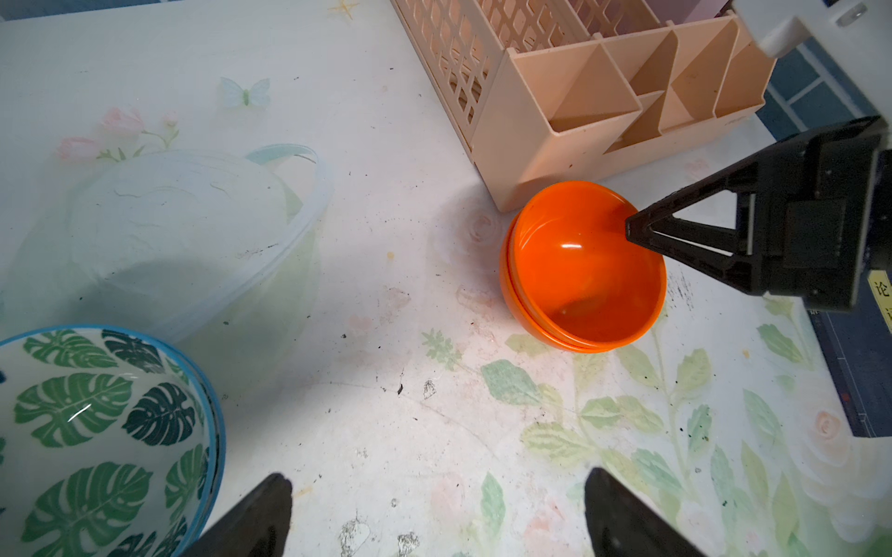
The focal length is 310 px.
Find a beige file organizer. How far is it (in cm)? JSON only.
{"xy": [568, 103], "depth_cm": 25.3}
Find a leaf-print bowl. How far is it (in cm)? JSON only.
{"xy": [113, 439], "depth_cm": 17.6}
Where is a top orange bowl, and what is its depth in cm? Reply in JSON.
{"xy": [590, 281], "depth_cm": 25.5}
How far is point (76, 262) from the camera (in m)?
0.210
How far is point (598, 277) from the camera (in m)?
0.253
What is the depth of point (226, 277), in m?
0.226
